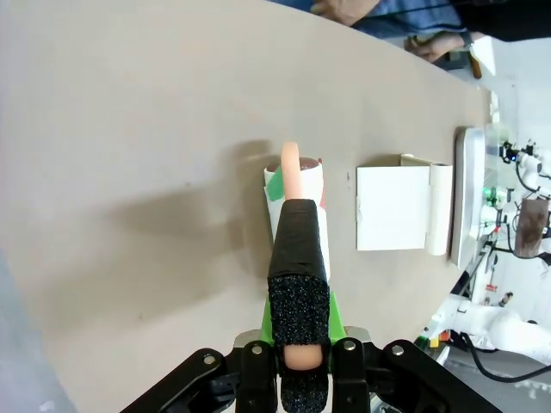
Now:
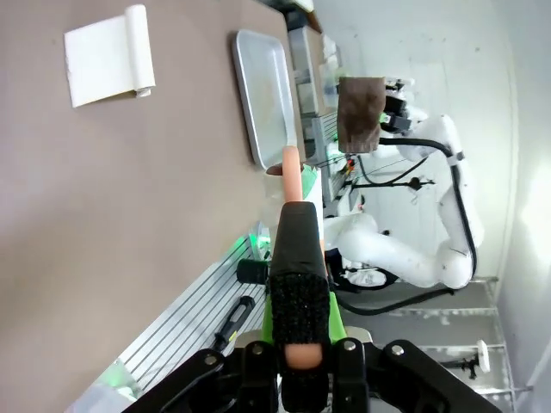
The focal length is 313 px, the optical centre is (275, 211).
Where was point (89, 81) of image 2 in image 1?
[381, 229]
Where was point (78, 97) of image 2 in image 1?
[365, 242]
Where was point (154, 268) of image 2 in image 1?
hidden
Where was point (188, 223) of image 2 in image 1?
[399, 330]
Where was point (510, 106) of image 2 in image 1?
out of view
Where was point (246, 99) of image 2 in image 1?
[462, 205]
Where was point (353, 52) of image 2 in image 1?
[509, 103]
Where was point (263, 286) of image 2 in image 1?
hidden
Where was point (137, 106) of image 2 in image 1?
hidden
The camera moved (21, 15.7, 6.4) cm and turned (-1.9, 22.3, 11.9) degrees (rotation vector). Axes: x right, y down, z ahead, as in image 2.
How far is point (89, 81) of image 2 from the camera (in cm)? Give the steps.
Same point in image 1: (381, 229)
Lens distortion: too large to triangulate
Estimated depth ~ 31.3 cm
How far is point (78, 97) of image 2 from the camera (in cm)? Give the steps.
Same point in image 1: (365, 242)
Lens distortion: too large to triangulate
Estimated depth ~ 31.5 cm
